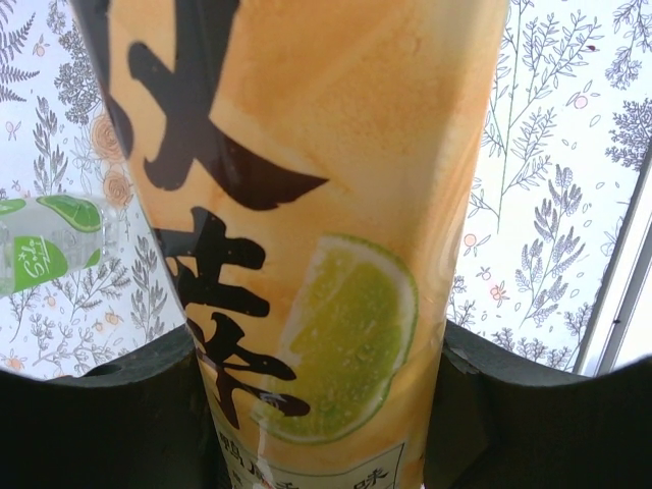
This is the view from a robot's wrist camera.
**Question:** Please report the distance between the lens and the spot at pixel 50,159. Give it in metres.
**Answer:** 0.343 m or so.

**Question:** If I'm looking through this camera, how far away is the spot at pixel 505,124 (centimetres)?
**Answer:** It's roughly 25.6 cm from the lens.

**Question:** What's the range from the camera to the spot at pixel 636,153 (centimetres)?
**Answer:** I'd estimate 24.3 cm.

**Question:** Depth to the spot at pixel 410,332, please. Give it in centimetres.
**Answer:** I'd estimate 6.6 cm.

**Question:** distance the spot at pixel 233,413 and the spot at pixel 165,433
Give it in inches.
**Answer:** Roughly 0.5 in in a straight line.

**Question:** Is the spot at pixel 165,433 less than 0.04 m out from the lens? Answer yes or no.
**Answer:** No.

